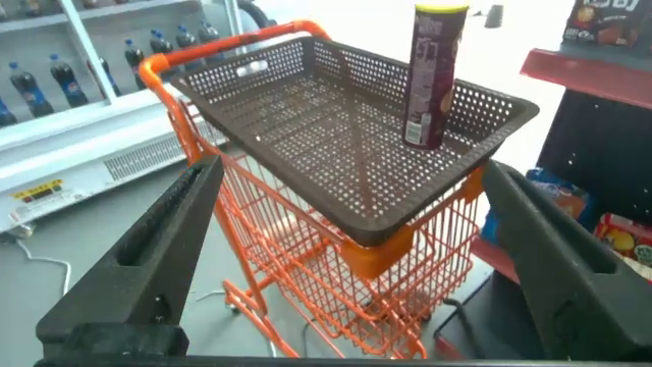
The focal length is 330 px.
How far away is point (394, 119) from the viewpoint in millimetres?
576

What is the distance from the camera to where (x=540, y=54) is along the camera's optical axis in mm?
479

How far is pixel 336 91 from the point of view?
0.639m

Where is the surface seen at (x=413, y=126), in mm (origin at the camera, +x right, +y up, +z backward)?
(132, 92, -499)

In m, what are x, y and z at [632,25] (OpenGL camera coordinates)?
(0.423, 0.224, -0.454)

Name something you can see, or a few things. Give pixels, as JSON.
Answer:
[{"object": "cart", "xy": [336, 275]}, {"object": "can", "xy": [433, 75]}]

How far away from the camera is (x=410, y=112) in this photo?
482 millimetres

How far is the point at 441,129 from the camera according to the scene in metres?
0.500

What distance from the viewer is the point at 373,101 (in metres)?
0.610

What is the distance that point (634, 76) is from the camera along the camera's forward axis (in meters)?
0.411

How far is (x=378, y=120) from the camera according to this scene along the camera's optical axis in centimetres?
57.3
